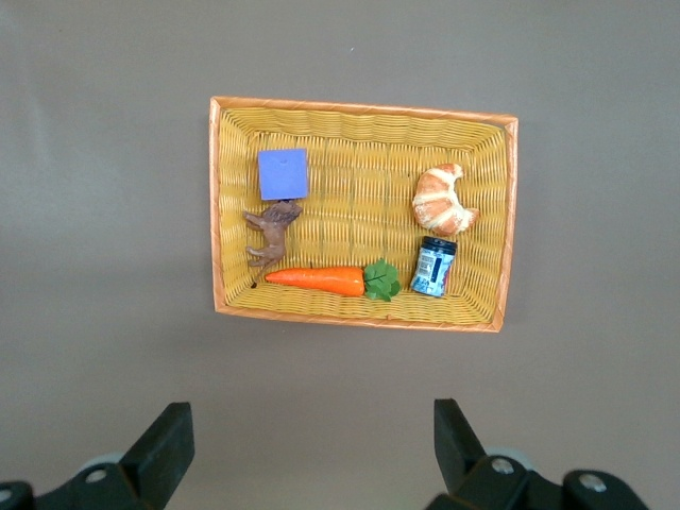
in-plane offset from the gripper's centerline to the yellow basket located at (361, 126) (centimeters; use signs: + is right and down): [+4, -18]
axial distance tip to the yellow basket located at (361, 126) (centimeters): 40
